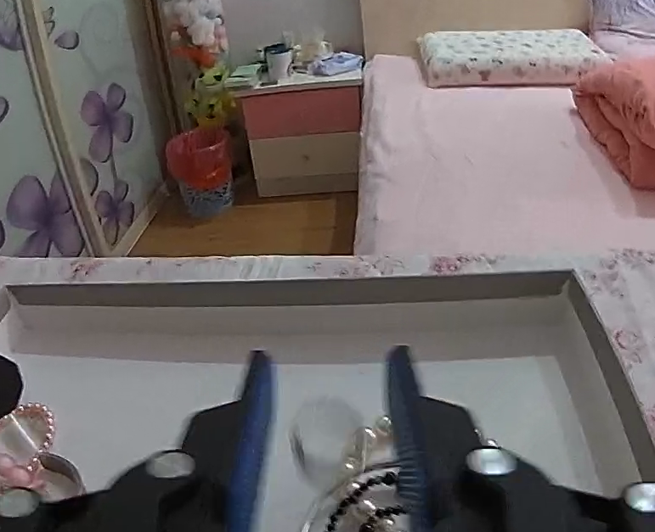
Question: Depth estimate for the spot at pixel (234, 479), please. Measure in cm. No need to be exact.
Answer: about 8cm

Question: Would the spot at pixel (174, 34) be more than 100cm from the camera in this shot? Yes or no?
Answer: yes

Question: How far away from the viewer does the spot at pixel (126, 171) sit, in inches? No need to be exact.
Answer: about 71in

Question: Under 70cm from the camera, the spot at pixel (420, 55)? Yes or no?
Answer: no

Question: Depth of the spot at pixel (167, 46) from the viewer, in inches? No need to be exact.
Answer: about 76in

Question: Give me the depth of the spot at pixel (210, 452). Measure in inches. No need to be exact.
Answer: about 3in

